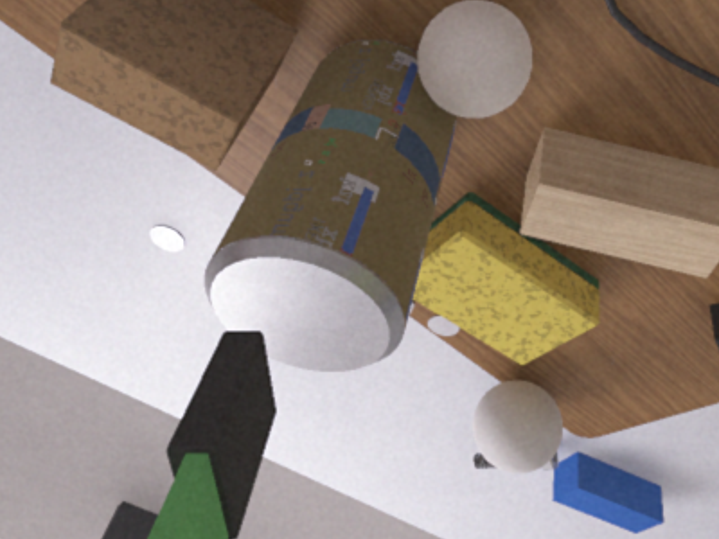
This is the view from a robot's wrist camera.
Is the can @ (338, 214) less than 30 millimetres from the gripper's fingertips?
1. Yes 2. No
Answer:
2
the sponge @ (504, 282) less than 300 millimetres from the end effector fingertips
1. No 2. Yes
Answer:
2
By how much, and which way, is the coin @ (443, 326) off to the side of the gripper? No need to be exact.
Answer:
12 millimetres left.
what's the side-to-side gap from the fingers to the block @ (630, 203)
1. 61 millimetres left 2. 61 millimetres right
Answer:
2
How far to the left or right of where the gripper is pointing is the ball @ (475, 58)? No need to be exact.
Answer:
2 millimetres left.
How far do you have to raise or lower the gripper, in its own frame, to point straight at the surface at (306, 189)? No need to be exact.
Answer:
20 millimetres up.
Given the gripper's current pointing direction, how far ahead of the fingertips is the box @ (171, 54)?
1. 24 millimetres 2. 108 millimetres 3. 51 millimetres 4. 226 millimetres
Answer:
2
